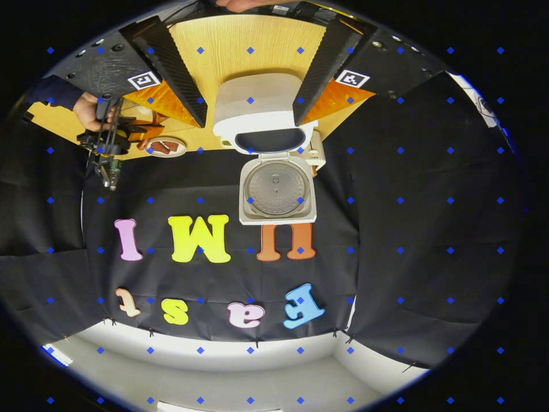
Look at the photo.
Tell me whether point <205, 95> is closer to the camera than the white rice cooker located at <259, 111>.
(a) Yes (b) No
(b)
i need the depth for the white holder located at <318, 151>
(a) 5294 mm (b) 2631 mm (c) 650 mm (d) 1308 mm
(c)
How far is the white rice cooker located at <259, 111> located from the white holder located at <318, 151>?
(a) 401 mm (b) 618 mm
(a)
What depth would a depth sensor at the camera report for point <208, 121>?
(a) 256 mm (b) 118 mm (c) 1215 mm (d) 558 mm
(d)
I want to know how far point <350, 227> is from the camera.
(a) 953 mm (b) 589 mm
(a)
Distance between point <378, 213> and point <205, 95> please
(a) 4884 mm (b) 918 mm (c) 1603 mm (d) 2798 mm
(b)
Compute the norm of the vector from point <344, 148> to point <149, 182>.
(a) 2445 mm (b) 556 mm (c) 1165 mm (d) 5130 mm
(c)
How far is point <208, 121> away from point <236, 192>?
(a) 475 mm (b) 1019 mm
(a)
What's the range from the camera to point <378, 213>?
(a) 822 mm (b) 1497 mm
(a)
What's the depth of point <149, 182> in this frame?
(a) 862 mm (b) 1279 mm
(a)
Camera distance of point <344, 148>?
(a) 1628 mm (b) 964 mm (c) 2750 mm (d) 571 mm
(b)
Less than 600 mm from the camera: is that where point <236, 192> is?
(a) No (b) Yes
(a)
